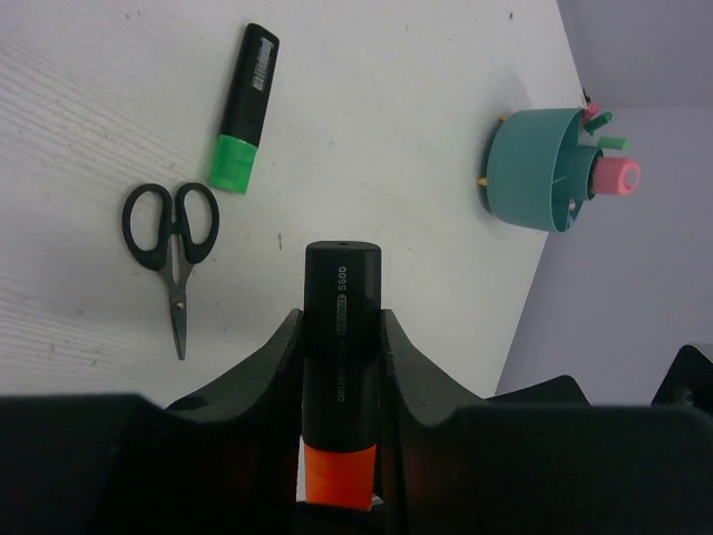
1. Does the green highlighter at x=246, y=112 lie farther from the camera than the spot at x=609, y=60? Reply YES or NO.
NO
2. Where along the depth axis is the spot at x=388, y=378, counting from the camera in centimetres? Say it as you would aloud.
Ten centimetres
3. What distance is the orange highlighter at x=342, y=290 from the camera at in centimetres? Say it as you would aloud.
Fourteen centimetres
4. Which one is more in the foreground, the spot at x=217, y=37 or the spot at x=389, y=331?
The spot at x=389, y=331
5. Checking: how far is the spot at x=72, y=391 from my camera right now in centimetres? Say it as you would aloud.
Twenty-four centimetres
